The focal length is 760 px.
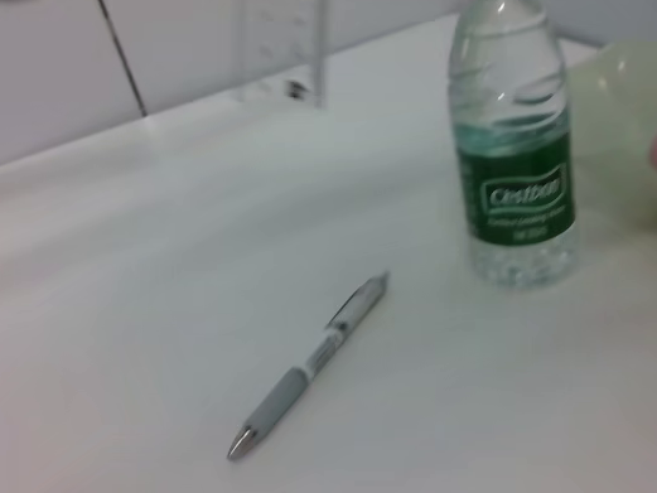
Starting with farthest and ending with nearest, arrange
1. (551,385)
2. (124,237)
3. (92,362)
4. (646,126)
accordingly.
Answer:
1. (124,237)
2. (646,126)
3. (92,362)
4. (551,385)

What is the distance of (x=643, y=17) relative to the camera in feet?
2.047

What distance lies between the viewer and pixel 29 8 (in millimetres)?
746

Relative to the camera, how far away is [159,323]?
468mm

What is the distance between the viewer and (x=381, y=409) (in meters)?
0.356

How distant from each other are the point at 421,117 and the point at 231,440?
0.374 meters

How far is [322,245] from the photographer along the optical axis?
504mm

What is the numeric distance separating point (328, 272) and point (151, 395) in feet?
0.418

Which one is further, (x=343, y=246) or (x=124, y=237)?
(x=124, y=237)

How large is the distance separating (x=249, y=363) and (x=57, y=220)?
1.006 feet

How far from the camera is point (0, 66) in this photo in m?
0.761

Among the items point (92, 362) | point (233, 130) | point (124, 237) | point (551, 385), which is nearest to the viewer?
point (551, 385)

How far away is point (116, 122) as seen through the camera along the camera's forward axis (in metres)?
0.826

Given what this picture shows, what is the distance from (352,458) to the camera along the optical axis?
334mm

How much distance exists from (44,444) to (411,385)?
0.615 ft

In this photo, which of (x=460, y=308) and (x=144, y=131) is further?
(x=144, y=131)

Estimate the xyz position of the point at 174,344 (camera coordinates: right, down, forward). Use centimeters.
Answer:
(-8.8, 5.6, 44.3)

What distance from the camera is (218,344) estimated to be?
0.433 metres

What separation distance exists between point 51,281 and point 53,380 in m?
0.125

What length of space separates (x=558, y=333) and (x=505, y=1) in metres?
0.159

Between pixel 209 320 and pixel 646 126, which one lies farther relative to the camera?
pixel 646 126

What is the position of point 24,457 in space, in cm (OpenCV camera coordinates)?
(-15.0, 10.4, 38.9)

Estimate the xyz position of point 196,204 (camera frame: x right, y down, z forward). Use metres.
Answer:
(-0.104, -0.033, 0.605)
